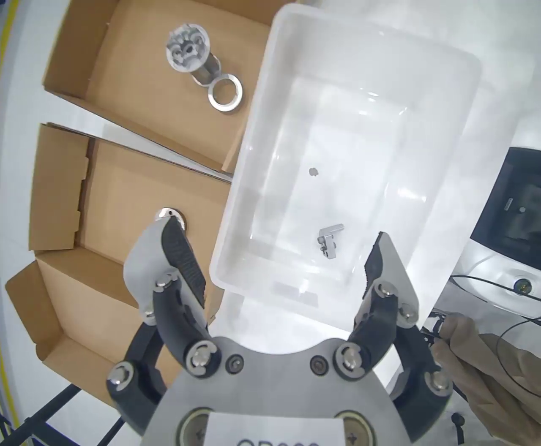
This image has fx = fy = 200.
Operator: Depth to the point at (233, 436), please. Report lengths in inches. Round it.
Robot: 2
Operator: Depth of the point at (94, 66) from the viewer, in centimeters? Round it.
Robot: 29
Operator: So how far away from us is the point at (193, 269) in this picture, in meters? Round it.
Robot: 0.10
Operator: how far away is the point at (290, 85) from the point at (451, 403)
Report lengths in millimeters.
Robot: 1654
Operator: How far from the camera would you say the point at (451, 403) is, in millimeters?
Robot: 949
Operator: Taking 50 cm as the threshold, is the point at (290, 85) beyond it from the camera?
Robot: no
